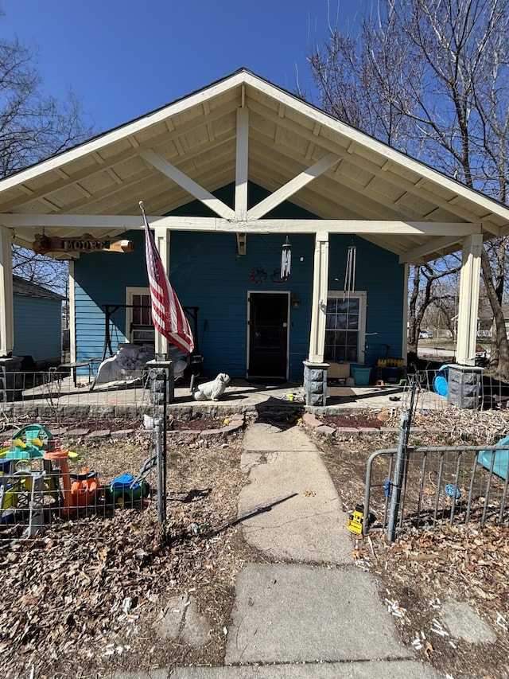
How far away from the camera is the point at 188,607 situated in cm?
216

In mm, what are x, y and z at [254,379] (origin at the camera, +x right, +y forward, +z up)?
(10, 8305, -1023)

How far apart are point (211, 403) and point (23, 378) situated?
3.66 m

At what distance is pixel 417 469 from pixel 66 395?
6.22 meters

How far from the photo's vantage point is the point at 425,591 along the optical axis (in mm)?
2332

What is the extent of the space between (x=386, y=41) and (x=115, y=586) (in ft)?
52.1

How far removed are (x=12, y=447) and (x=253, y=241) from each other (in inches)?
256

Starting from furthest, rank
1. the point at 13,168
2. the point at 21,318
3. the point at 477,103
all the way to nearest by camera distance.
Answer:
1. the point at 13,168
2. the point at 21,318
3. the point at 477,103

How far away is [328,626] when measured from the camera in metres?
2.05

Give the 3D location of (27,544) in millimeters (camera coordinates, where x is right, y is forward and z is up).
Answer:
(-1831, 2604, -1648)

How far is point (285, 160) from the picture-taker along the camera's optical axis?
269 inches

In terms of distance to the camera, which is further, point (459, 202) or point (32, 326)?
point (32, 326)

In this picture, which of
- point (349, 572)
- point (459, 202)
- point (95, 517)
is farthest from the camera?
point (459, 202)

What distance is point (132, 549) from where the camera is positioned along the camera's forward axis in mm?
2537

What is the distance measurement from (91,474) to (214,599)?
1636 mm

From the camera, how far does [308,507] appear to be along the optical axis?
3336mm

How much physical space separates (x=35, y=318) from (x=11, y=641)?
570 inches

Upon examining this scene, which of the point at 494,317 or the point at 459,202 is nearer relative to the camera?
the point at 459,202

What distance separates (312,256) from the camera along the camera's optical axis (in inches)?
327

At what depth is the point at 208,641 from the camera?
1935 mm

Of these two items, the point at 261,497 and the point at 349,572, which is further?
the point at 261,497

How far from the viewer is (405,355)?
28.0 feet

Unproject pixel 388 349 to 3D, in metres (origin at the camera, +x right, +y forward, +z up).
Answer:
(3.51, 8.45, -0.27)
